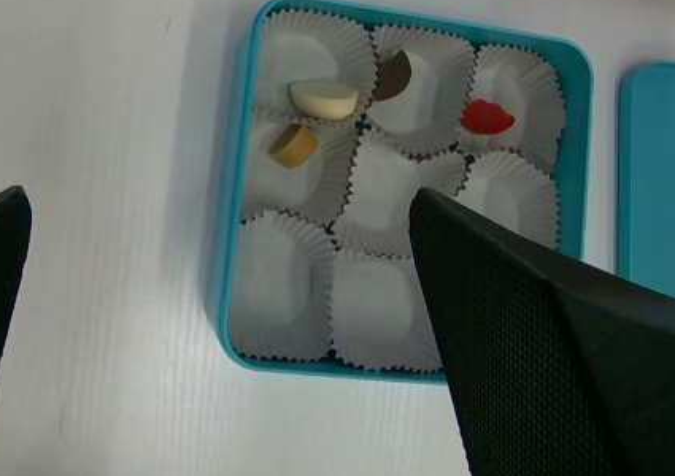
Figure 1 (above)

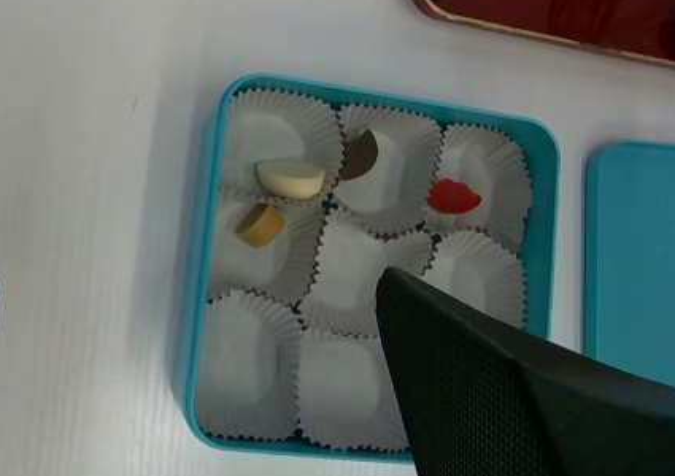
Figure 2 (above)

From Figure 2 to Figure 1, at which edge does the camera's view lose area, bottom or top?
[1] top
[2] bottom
1
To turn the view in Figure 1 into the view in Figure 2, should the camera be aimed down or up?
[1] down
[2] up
2
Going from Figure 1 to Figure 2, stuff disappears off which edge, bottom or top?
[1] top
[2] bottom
2
